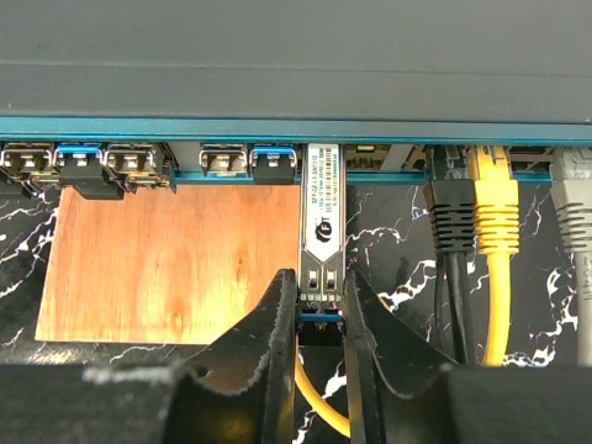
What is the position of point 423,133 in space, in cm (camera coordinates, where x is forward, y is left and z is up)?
(13.5, -3.6, 2.5)

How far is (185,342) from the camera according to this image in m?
0.41

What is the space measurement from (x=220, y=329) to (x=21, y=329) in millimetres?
168

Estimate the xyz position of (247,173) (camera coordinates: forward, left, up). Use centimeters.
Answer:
(14.6, 1.4, 1.5)

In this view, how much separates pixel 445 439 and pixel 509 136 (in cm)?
12.0

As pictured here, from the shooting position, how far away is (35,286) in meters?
0.43

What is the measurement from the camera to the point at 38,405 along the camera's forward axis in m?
0.03

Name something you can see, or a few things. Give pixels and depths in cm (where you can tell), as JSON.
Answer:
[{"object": "thin yellow cable", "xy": [321, 405]}, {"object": "plug", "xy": [322, 213], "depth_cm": 13.8}]

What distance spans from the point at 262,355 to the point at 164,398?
5.0cm

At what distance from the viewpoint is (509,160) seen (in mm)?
149

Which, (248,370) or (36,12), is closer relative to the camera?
(248,370)

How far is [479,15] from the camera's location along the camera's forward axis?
0.15 m

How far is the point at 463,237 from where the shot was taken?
0.460 feet

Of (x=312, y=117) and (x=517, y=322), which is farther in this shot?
(x=517, y=322)

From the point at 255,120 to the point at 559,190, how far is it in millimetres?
96

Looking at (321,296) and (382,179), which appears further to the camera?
(382,179)

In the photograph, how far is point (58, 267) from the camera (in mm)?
426

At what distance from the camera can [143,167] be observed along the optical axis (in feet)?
0.48
